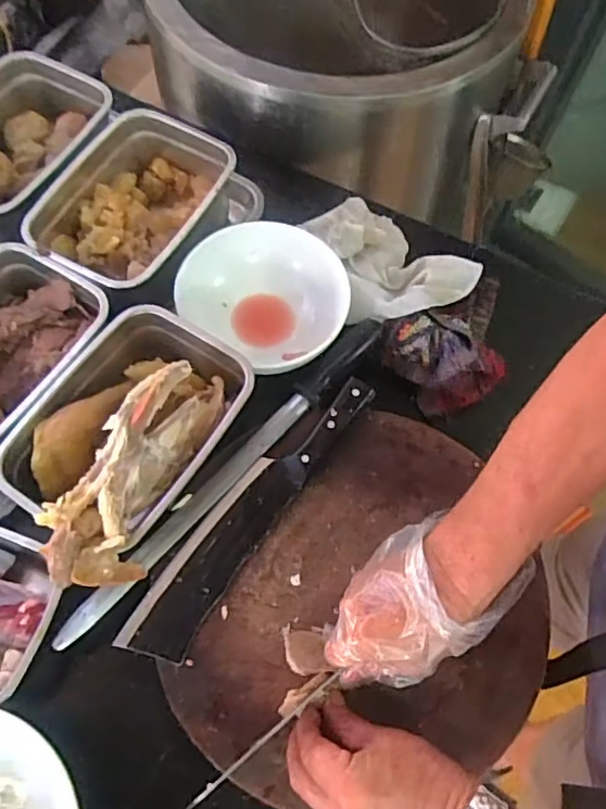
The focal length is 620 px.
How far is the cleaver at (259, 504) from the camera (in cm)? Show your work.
Opposite edges: (352, 377), (147, 657)
Actual size ~ 30.8 cm
Apparent size = sqrt((352 - 147)**2 + (657 - 377)**2) = 347 px
Distance from the camera = focal length * actual size / apparent size = 620 * 30.8 / 347 = 55.0 cm
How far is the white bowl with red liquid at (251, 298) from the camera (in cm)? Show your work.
Opposite edges: (196, 246), (332, 344)
Actual size ~ 17.7 cm
Apparent size = sqrt((332 - 196)**2 + (344 - 246)**2) = 168 px
Distance from the camera = focal length * actual size / apparent size = 620 * 17.7 / 168 = 65.3 cm
